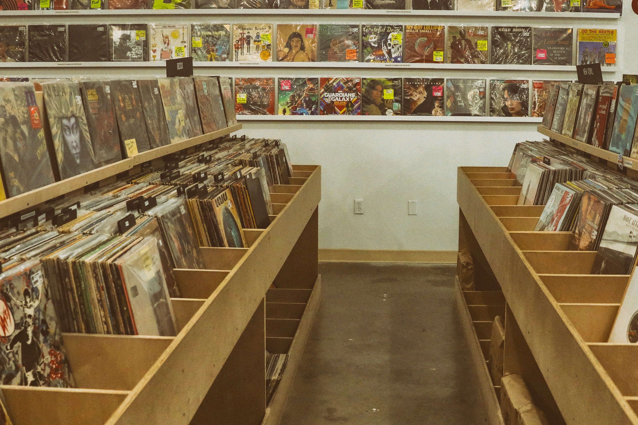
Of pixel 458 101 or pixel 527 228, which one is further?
pixel 458 101

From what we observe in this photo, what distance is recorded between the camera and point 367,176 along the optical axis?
6.18 meters

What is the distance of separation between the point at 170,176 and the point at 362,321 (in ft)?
5.99

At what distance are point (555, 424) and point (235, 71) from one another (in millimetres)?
4268

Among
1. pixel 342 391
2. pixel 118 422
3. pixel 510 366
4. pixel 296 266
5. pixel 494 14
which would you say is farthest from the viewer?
pixel 494 14

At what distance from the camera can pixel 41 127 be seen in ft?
8.02

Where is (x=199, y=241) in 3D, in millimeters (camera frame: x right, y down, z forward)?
(-423, 106, 2744)

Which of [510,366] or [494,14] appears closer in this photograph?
[510,366]

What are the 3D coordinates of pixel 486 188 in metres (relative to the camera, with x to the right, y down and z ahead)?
(0.97, -0.14, 4.31)

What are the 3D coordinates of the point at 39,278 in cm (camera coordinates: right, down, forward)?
(-65, 16, 183)

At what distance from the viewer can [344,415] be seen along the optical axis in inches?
132

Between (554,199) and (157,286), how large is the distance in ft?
5.90

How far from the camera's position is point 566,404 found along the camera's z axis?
6.08 feet

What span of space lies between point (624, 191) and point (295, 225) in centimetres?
175

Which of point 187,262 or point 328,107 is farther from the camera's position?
point 328,107

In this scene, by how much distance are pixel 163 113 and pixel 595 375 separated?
2548 millimetres

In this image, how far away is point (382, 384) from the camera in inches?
145

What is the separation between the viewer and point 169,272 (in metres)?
2.34

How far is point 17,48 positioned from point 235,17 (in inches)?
68.9

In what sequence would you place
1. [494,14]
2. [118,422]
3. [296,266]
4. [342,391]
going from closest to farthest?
[118,422] < [342,391] < [296,266] < [494,14]

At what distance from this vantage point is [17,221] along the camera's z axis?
7.68 ft

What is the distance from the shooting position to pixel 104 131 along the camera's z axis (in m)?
2.92

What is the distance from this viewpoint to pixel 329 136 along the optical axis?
6192mm
